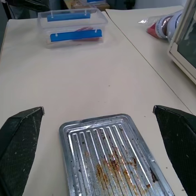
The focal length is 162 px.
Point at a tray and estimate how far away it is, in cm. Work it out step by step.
Pixel: (87, 147)
Endpoints: (66, 168), (151, 154)
Size in the image = sqrt((151 - 66)^2 + (168 - 154)^2) = 86 px
Real size: about 13.6 cm
Distance = focal length * real size / size in the image = 162 * 13.6 / 86 = 25.6 cm
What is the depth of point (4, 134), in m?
0.07
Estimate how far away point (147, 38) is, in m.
0.55
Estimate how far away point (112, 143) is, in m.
0.27
